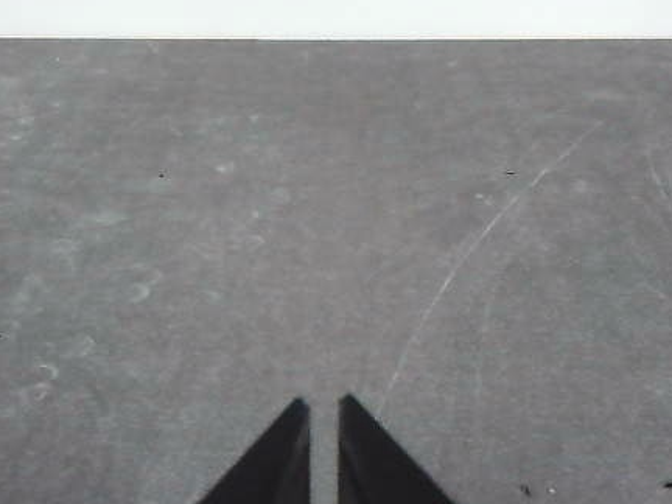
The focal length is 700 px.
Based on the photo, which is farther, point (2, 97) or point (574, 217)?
point (2, 97)

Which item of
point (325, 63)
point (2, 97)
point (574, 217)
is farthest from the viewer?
point (325, 63)

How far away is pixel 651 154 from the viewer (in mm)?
487

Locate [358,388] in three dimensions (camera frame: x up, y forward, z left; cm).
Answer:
(-5.7, 29.3, -0.9)

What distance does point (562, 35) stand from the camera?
68.6 centimetres

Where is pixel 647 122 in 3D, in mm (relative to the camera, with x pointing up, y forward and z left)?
(98, 534, -234)

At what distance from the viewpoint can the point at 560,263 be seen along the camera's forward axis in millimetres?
373

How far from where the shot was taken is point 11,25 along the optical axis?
0.66 metres

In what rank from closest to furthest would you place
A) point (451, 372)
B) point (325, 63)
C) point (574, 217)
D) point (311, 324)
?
point (451, 372) < point (311, 324) < point (574, 217) < point (325, 63)

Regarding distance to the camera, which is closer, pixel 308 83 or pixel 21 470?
pixel 21 470

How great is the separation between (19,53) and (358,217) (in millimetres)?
404

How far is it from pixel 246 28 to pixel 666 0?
396mm

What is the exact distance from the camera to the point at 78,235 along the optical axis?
38.4 cm

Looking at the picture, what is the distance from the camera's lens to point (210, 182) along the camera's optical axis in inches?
17.24

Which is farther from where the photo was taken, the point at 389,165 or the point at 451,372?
the point at 389,165

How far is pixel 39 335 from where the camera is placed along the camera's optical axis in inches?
12.37

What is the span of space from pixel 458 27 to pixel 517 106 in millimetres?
162

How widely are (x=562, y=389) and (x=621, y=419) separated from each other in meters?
0.03

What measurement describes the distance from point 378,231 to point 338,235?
0.02 m

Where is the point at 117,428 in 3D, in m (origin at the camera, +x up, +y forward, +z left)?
(-0.069, 0.271, 0.085)

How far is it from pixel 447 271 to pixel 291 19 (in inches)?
15.49

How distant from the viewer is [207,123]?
0.51 metres

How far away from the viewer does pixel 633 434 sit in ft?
0.91
